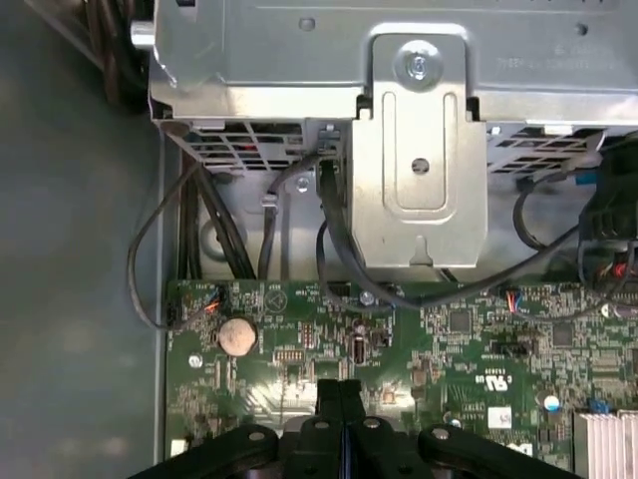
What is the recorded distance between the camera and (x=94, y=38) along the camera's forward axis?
0.14 m

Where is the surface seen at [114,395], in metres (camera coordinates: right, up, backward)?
(-0.085, -0.064, -0.166)

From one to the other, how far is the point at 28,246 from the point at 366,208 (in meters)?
0.10

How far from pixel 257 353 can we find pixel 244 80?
14.2 cm

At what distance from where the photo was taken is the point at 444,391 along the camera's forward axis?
217 millimetres

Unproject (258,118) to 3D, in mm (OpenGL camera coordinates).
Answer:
(-21, 46, -144)

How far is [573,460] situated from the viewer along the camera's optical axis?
0.22 meters

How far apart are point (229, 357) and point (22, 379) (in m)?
0.12

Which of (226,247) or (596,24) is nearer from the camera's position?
(596,24)

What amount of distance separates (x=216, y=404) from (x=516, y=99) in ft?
0.67

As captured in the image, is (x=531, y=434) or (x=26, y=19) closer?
(x=26, y=19)

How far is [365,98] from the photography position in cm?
14.3

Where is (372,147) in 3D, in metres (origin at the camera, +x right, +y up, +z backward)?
(0.020, 0.034, -0.140)

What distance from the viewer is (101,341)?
0.507 ft

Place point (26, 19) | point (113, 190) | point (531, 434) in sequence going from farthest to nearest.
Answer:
point (531, 434), point (113, 190), point (26, 19)

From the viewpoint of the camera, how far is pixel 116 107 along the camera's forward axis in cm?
16.2

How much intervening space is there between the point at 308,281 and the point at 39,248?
0.13 meters

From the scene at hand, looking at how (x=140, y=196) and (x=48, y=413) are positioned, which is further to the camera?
(x=140, y=196)

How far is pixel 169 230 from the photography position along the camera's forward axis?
0.733 ft

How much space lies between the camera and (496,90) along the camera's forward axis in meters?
0.14

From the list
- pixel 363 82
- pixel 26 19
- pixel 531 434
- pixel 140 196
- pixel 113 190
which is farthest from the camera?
pixel 531 434

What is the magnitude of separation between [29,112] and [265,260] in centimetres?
13.9

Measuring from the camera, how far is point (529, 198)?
0.24 metres
